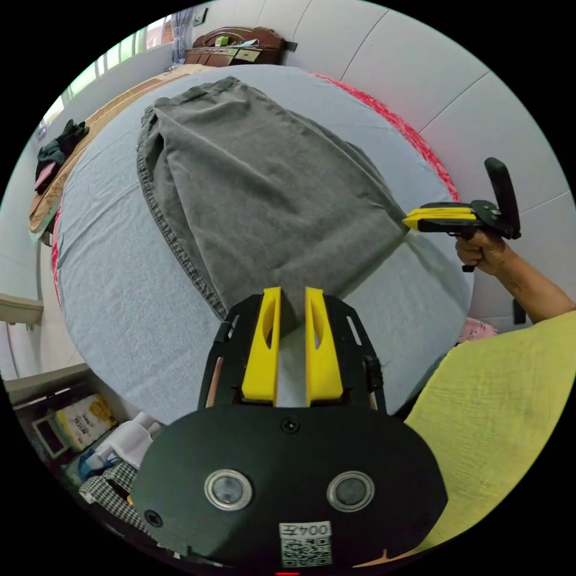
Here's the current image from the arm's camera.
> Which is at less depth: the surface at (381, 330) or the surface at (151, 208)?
the surface at (151, 208)
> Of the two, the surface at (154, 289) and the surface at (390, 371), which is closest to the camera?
the surface at (154, 289)
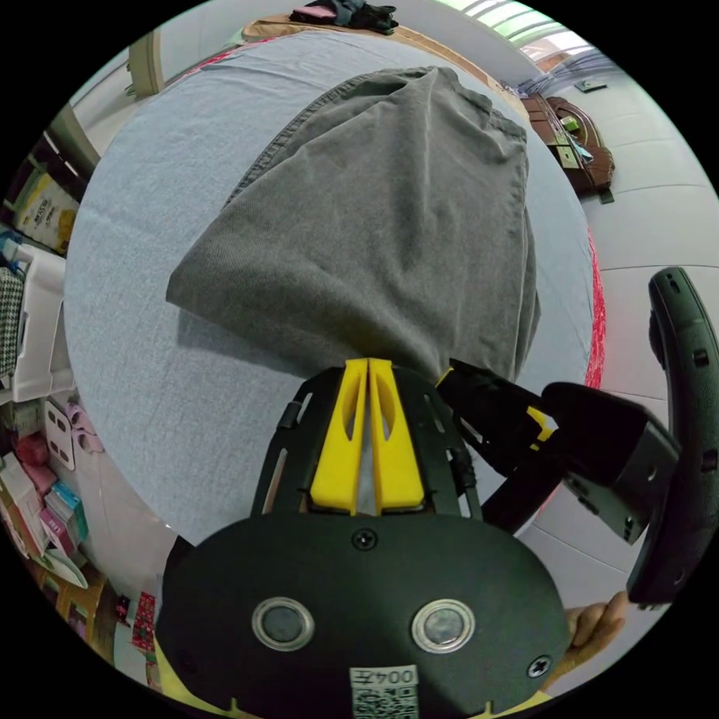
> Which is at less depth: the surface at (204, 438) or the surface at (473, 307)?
the surface at (204, 438)
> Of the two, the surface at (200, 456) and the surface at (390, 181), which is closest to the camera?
the surface at (200, 456)
